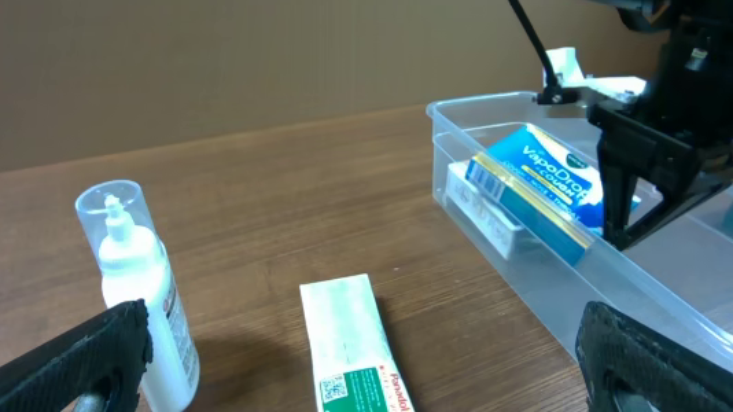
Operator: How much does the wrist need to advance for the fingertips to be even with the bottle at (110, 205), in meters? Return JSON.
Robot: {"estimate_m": 0.107}
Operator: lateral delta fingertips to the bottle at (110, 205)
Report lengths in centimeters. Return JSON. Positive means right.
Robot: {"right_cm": -12.0}
